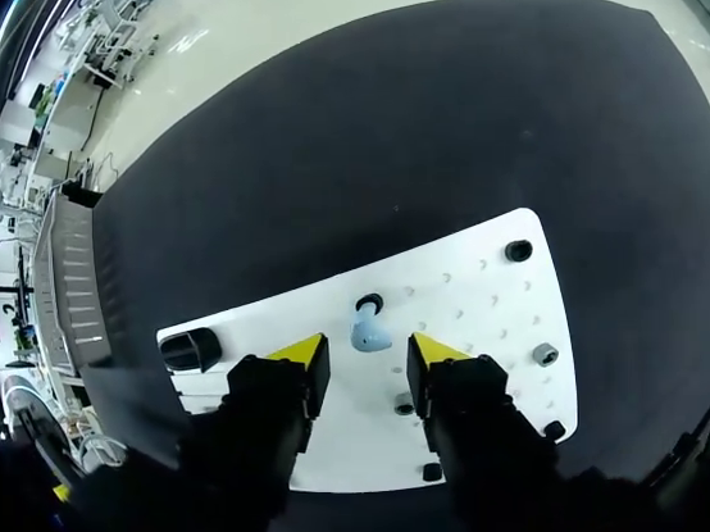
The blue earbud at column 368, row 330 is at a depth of 10.9 cm.
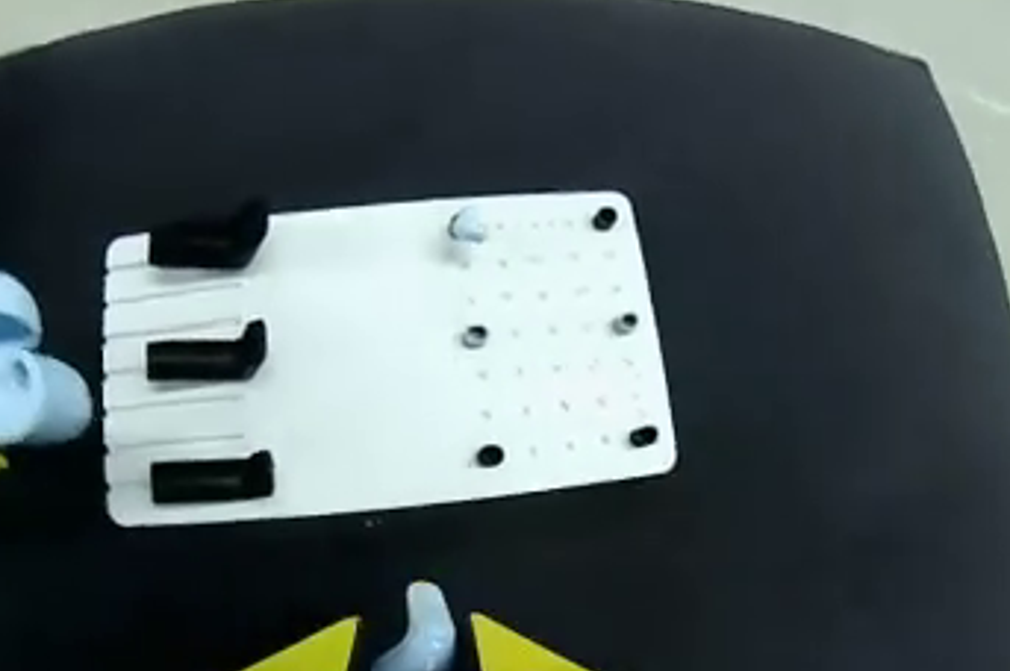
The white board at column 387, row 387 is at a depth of 30.8 cm.
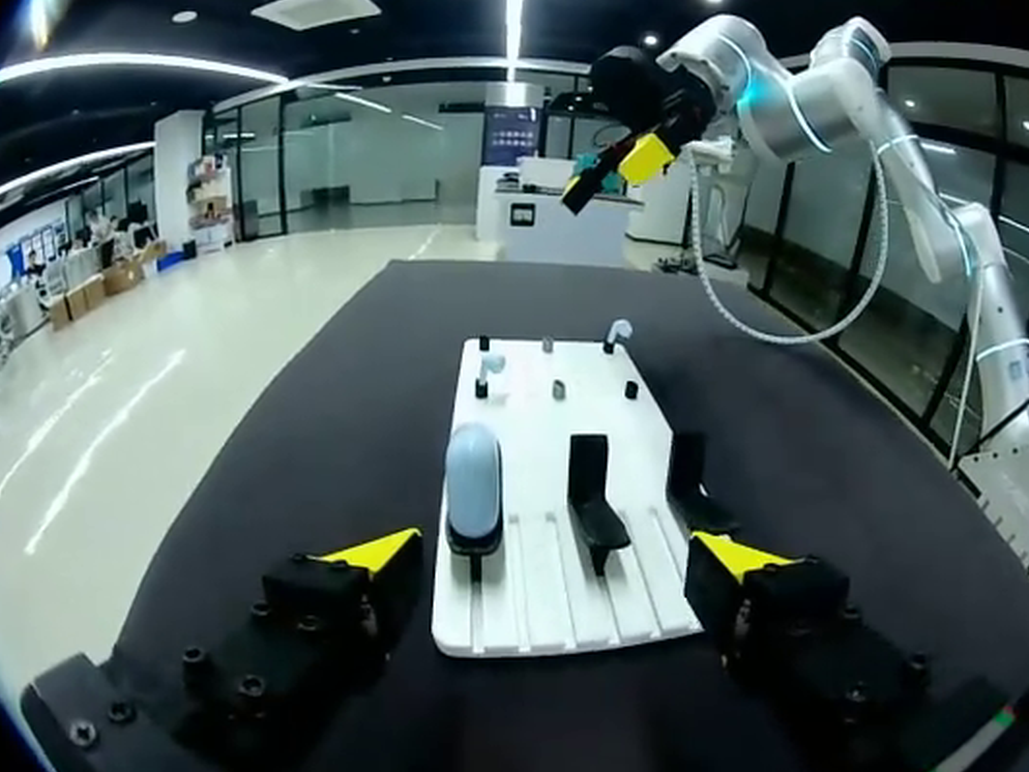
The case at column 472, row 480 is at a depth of 16.4 cm.
